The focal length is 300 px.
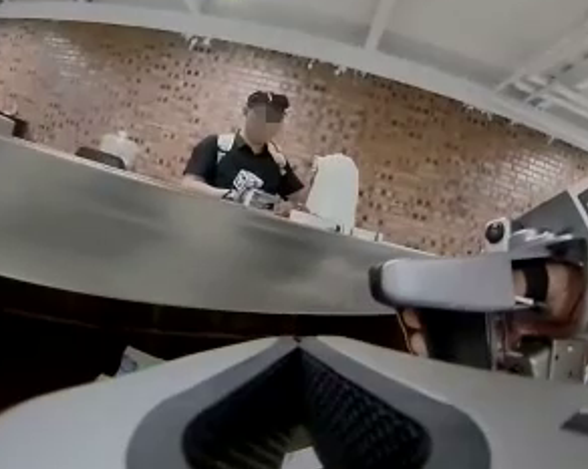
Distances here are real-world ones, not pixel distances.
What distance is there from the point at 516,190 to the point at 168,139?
2.984 meters

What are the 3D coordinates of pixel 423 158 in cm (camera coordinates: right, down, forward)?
(105.2, -59.7, 230.9)

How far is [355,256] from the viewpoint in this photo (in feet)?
1.195

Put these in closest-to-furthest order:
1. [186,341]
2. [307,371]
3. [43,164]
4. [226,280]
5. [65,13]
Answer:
[307,371]
[43,164]
[226,280]
[186,341]
[65,13]

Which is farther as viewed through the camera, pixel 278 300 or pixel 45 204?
pixel 278 300

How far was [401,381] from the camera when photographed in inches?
3.19

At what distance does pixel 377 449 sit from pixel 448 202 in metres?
2.623

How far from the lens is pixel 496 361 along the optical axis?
0.562 feet

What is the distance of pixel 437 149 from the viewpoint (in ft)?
7.619

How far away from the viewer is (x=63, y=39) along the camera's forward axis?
176.2 centimetres

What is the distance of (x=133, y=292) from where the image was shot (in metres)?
0.214

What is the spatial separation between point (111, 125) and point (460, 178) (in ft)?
9.105

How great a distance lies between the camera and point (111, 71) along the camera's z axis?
1.863 metres

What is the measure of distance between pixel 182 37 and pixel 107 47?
60.9cm

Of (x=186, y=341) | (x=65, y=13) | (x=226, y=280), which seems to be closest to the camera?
(x=226, y=280)

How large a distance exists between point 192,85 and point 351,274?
214.4 cm

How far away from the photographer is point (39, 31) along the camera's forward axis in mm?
1708

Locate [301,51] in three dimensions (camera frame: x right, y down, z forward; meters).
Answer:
(0.071, -1.417, 2.102)

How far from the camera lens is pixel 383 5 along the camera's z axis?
1.607m

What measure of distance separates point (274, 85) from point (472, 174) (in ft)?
5.894

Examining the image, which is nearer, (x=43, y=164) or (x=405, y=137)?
(x=43, y=164)

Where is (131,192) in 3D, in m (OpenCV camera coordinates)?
(-0.118, -0.029, 0.202)

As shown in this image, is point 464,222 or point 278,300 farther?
point 464,222
